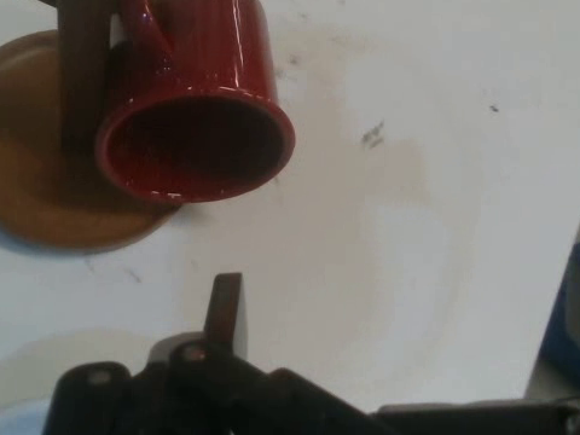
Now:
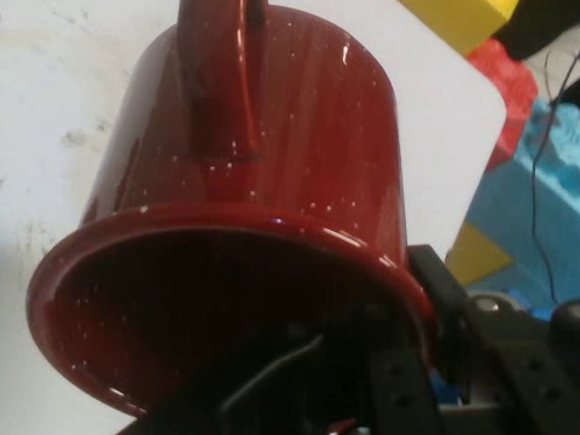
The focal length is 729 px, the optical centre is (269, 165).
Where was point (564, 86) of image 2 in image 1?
out of view
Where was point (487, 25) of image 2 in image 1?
out of view
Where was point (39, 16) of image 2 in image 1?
out of view
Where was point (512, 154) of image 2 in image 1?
out of view
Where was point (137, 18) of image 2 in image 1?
out of view
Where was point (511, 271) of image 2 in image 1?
out of view
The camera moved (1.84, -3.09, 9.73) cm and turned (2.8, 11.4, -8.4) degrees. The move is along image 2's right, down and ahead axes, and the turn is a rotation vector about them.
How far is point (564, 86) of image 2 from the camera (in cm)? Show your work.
Same point in image 1: out of view, so can't triangulate
Depth: about 112.9 cm
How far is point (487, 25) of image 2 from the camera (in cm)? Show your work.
Same point in image 1: out of view, so can't triangulate
Depth: about 86.2 cm
